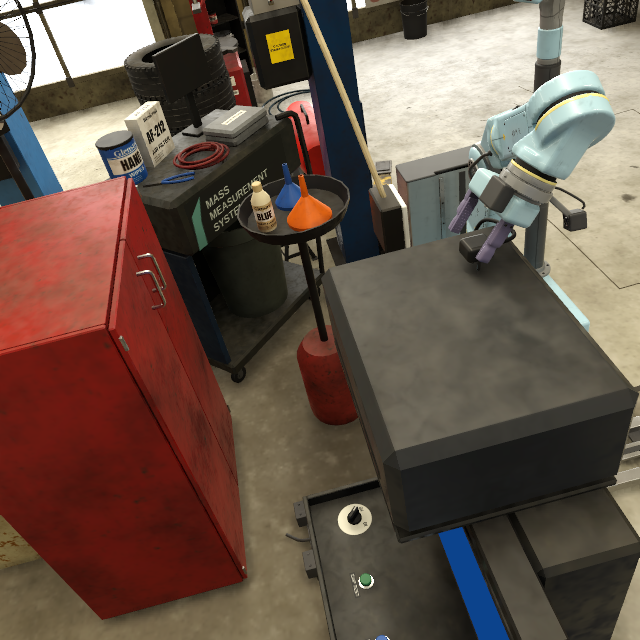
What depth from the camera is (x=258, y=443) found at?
253.4cm

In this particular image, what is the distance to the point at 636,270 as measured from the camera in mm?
2936

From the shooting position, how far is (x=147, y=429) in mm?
1517

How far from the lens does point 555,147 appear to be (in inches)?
27.48

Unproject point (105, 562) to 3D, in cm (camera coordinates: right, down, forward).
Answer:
(-65.9, 74.5, 184.1)

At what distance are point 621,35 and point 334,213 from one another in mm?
4695

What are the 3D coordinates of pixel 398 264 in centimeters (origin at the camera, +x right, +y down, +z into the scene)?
(11.5, -8.1, 87.8)

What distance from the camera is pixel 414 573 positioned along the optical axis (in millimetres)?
1186

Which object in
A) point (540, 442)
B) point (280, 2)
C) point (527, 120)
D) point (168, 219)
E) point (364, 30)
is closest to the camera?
point (540, 442)

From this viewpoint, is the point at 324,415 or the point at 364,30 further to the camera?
the point at 364,30

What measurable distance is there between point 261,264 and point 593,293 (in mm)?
1586

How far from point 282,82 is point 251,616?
2.158m

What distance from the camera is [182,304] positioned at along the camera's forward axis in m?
2.170

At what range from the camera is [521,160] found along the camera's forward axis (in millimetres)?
732

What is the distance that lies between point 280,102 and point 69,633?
178.96 inches

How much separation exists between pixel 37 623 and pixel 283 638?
35.20 inches

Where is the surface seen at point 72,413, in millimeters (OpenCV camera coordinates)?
(-593, 224, 1435)

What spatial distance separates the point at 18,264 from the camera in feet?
5.152

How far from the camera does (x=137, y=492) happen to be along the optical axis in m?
1.663

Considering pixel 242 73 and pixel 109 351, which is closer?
pixel 109 351

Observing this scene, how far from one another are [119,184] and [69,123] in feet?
15.879

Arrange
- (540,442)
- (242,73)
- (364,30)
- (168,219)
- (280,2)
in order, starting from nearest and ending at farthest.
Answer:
(540,442), (168,219), (280,2), (242,73), (364,30)

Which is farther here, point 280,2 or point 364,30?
point 364,30
